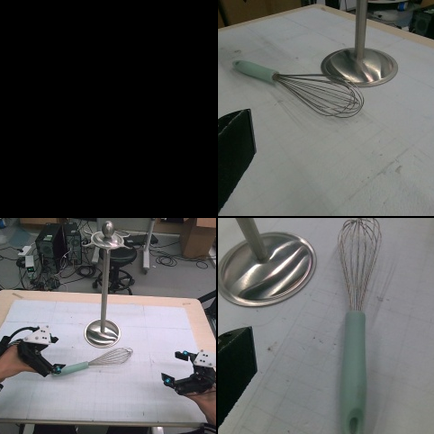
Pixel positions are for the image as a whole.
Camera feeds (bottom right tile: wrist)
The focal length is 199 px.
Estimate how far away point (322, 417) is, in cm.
19.0
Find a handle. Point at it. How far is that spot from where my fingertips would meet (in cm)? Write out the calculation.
Where the fingertips would meet: at (347, 337), depth ≈ 11.4 cm
Handle: at (354, 347), depth ≈ 19.9 cm
Forward = object depth − fingertip depth = 19.9 − 11.4 = 8.5 cm
Right of the fingertips ≈ 1.4 cm
Down from the fingertips ≈ 1.6 cm
Distance = √(forward² + right² + down²) = √(8.5² + 1.4² + 1.6²) = 8.8 cm
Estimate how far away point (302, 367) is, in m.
0.215
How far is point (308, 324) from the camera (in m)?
0.241
